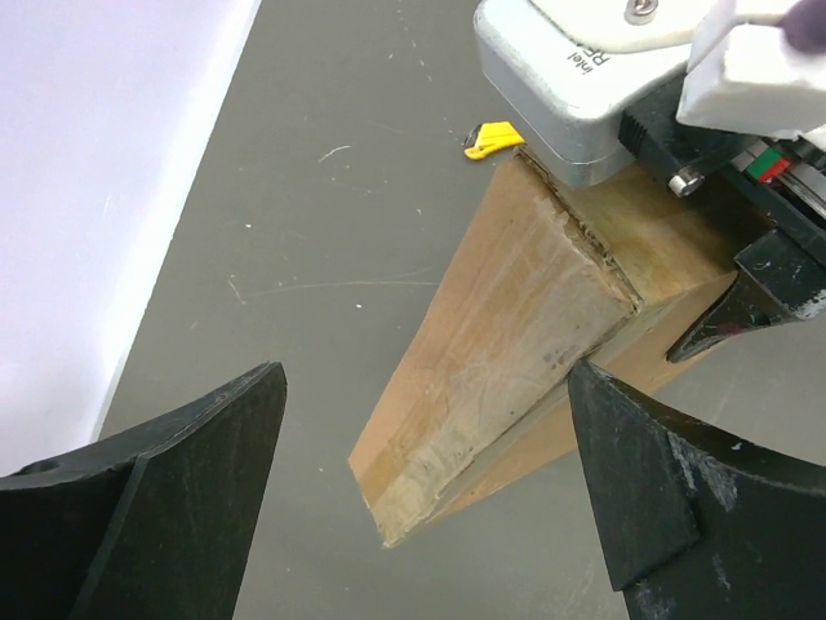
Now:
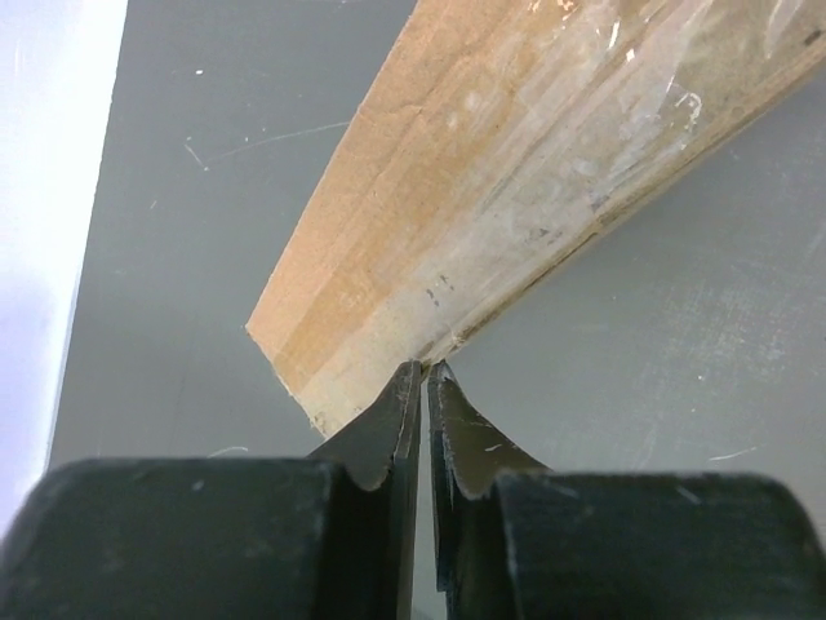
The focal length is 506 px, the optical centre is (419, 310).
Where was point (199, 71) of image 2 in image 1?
[248, 225]
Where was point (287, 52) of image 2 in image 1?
[320, 221]
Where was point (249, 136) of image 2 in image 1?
[282, 282]
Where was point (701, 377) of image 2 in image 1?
hidden
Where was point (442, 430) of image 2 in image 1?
on the gripper
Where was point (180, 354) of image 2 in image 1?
hidden
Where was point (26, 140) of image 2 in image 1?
[100, 266]
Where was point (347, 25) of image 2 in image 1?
[370, 209]
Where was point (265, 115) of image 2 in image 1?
[297, 267]
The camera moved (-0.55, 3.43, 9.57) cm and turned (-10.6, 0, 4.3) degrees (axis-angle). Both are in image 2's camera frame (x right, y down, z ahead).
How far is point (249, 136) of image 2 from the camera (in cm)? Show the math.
In image 1: (282, 282)
Lens distortion: small
Without the rotation = (282, 282) rotated by (10.6, 0, -4.3) degrees = (273, 197)
Parallax in y = 197 - 136 = 61 px
Pixels from centre = 197 - 310 = -113 px
Depth = (focal length × move down - pixels from centre × move ahead) / parallax = (506 × 3.43 - (-113) × 9.57) / 61 = (1735.58 - (-1081.41)) / 61 = 2816.99 / 61 = 46.2 cm
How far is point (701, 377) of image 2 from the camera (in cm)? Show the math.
In image 1: hidden, so can't triangulate
Depth ≈ 31.7 cm
